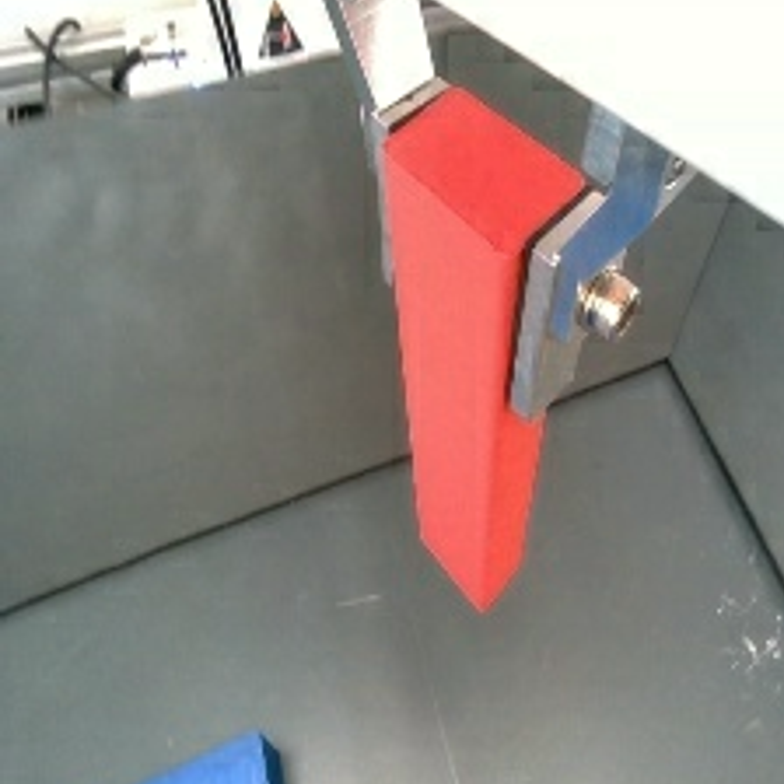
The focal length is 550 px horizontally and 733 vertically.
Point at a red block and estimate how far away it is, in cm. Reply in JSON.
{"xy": [467, 190], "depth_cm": 12.3}
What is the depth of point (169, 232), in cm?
33.3
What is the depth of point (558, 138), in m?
0.380
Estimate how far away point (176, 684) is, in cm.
33.9
